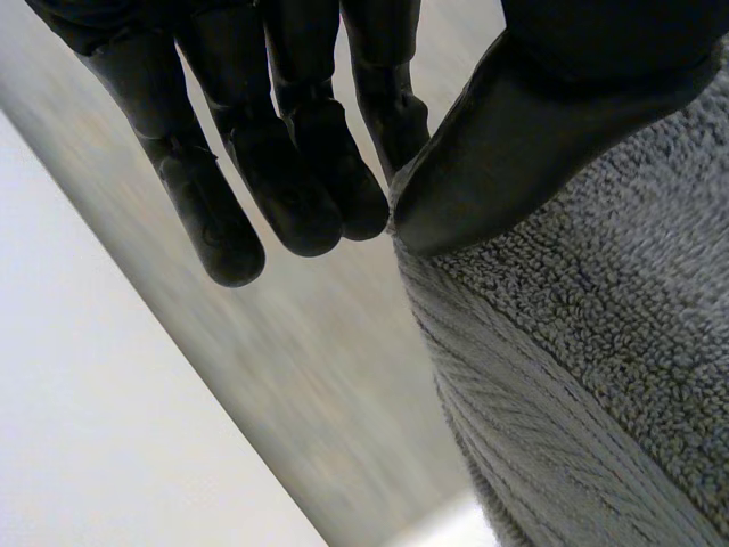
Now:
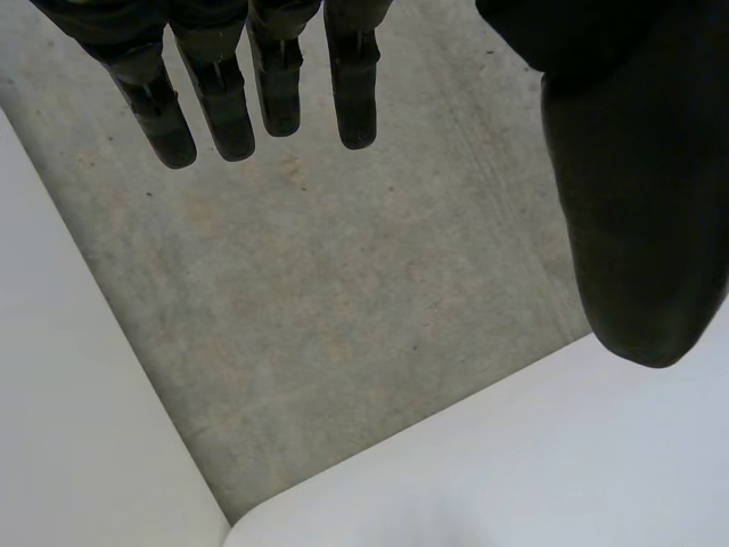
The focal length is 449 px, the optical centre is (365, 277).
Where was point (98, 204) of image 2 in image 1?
[146, 231]
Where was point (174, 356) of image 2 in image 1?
[260, 393]
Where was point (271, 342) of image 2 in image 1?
[370, 361]
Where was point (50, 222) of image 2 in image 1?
[97, 261]
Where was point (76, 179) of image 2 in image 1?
[117, 206]
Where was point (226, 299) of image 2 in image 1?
[308, 318]
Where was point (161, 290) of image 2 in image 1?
[232, 319]
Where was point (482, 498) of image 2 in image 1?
out of view
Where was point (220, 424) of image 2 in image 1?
[325, 464]
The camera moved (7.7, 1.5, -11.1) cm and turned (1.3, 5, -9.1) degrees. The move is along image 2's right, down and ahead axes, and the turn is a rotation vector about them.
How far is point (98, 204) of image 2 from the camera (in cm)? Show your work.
In image 1: (146, 231)
Lens distortion: small
With the camera's turn undone = (146, 231) rotated by (-1.3, -5, 9.1) degrees = (106, 201)
Parallax in x = 106 − 98 = 8 px, too small to triangulate
Estimated depth ≈ 62.1 cm
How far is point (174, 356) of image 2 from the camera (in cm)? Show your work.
In image 1: (260, 393)
Lens distortion: small
With the camera's turn undone = (260, 393) rotated by (-1.3, -5, 9.1) degrees = (198, 385)
Parallax in y = 385 − 356 = 29 px
Pixels from centre = 385 − 277 = 108 px
Depth = (focal length × move down − pixels from centre × move ahead) / parallax = (449 × 1.5 − 108 × (-11.1)) / 29 = (673.5 − (-1198.8)) / 29 = 1872.3 / 29 = 64.6 cm
